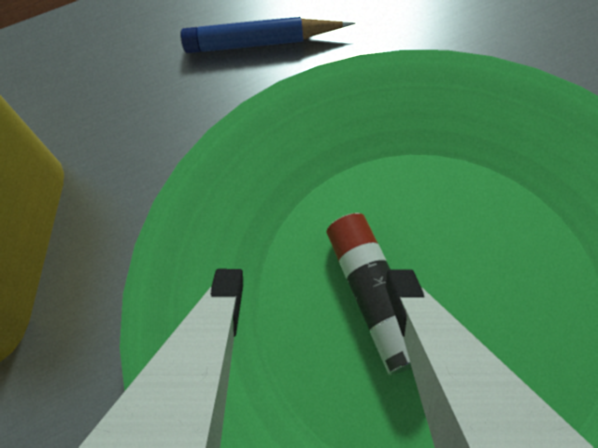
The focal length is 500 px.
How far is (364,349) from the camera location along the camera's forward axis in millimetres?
204

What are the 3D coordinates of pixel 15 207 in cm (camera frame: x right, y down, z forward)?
(-12.1, -0.7, 21.4)

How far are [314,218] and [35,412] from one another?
142 mm

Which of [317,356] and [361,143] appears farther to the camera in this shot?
[361,143]

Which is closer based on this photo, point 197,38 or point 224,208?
point 224,208

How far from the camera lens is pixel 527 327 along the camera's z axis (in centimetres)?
20.4

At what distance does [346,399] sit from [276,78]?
0.563 feet

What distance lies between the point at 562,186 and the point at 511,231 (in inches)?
1.29

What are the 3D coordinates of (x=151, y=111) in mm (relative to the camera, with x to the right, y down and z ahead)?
(-79, -61, 271)

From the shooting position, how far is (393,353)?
0.613ft

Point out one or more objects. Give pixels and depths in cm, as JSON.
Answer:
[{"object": "battery", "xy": [369, 286], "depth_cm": 19.8}, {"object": "marker", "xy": [256, 33], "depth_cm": 27.6}, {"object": "plate", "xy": [436, 206], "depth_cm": 23.1}]

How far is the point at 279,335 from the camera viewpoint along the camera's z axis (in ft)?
0.69

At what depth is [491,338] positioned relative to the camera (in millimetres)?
203

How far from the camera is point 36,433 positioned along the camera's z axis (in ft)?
0.66

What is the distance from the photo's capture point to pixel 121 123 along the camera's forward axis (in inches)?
10.58

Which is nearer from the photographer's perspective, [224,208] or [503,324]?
[503,324]

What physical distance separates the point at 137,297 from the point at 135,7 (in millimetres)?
196

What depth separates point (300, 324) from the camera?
0.691 feet
